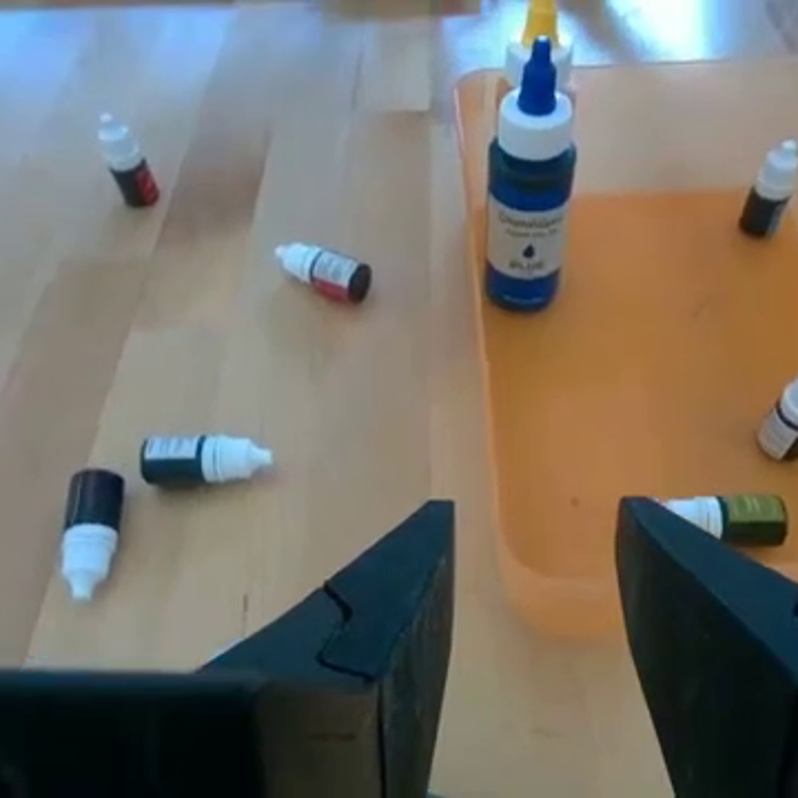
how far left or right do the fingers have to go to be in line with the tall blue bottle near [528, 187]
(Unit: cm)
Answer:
Best guess: 1.8 cm to the right.
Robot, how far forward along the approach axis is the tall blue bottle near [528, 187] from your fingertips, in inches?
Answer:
7.4 in in the pointing direction.
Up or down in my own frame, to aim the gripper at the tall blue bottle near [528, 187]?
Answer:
It's up.
